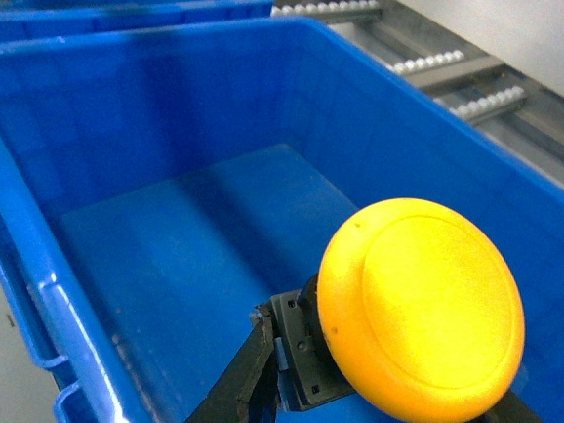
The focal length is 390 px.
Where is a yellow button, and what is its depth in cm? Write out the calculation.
Pixel: (420, 307)
Edges: (368, 207), (473, 417)
Span in pixels = √((473 − 368)² + (417 − 207)²) = 235 px
Actual span ≈ 3.9 cm
Distance = focal length × actual span / span in pixels = 390 × 3.9 / 235 = 6.5 cm
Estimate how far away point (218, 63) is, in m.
0.377
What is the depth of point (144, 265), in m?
0.367
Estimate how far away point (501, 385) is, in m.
0.062
